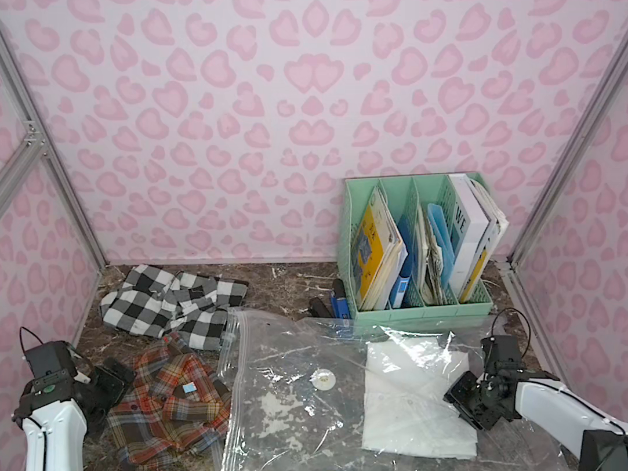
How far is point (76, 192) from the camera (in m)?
1.087
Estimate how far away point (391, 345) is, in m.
0.980
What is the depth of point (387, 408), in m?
0.926
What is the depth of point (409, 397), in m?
0.940
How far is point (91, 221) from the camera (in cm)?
116.5
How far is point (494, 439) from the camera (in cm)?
89.7
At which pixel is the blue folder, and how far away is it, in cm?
(440, 232), 94.6 cm
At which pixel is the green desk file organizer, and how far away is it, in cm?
(407, 247), 90.3 cm
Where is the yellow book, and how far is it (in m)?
(380, 252), 0.956 m
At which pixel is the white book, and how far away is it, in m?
(469, 256), 1.011 m
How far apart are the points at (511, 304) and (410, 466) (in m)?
0.549
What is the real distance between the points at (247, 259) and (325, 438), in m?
0.609
